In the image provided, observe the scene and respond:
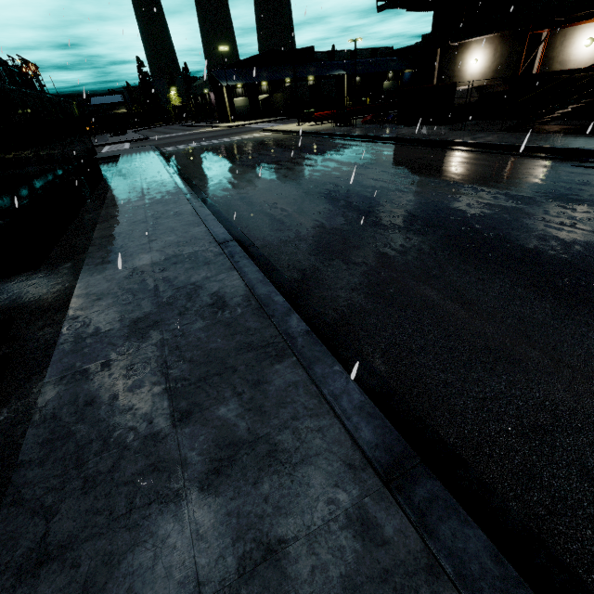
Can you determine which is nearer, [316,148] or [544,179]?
[544,179]

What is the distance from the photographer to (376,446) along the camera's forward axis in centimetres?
222

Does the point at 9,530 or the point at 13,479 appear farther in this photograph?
the point at 13,479

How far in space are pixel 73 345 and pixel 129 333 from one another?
66 centimetres

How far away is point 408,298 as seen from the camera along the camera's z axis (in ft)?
13.9

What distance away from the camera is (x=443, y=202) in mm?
7398

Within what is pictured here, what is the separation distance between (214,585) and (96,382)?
2281 millimetres

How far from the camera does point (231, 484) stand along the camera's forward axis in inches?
83.7

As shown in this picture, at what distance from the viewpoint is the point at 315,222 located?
7.19 metres

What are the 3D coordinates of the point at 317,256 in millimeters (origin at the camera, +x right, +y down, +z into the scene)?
(396, -765, 5625)

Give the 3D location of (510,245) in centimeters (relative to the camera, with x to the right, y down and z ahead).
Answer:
(374, -90, 521)

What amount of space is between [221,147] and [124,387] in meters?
24.6

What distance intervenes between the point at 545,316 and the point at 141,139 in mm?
50132

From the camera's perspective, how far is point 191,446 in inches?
94.6

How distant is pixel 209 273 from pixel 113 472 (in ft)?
10.4

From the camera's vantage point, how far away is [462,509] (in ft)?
6.08

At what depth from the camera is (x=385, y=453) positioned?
218cm

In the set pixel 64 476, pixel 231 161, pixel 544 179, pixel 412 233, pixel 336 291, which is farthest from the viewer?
pixel 231 161

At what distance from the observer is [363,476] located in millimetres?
2084

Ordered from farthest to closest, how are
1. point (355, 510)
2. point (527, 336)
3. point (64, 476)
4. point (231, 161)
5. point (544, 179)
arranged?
point (231, 161) > point (544, 179) > point (527, 336) > point (64, 476) > point (355, 510)

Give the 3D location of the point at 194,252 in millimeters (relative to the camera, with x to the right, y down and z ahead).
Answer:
(-1972, -848, 5711)

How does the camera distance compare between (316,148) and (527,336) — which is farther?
(316,148)

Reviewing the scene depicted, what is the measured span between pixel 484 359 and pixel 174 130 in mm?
68467
